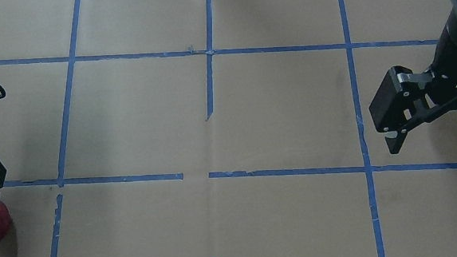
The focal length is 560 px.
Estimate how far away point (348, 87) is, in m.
0.940
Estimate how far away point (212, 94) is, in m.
0.947
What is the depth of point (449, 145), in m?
0.881
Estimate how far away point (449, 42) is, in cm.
42.9
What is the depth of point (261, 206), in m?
0.859
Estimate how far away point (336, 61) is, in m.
0.956
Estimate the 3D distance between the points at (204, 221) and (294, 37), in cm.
38.0
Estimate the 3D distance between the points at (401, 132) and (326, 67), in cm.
46.2
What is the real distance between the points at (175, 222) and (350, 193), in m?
0.275
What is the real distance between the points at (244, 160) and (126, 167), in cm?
19.0
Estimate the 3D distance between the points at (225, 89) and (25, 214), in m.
0.387
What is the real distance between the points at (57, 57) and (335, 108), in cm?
49.7
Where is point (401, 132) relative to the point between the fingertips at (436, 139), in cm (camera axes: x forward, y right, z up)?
-3.7, -4.8, 0.4
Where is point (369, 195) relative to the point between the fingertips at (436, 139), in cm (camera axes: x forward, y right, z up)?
30.6, 2.7, -6.3
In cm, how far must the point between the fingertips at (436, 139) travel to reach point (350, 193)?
31.6
